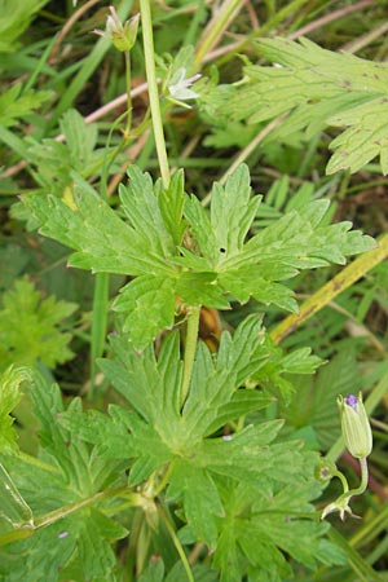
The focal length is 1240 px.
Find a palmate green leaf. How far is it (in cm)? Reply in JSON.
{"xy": [265, 246], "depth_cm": 28.5}
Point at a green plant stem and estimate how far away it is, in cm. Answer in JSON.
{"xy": [190, 351], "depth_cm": 29.3}
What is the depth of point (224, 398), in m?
0.290
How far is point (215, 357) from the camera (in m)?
0.299
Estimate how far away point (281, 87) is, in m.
0.347
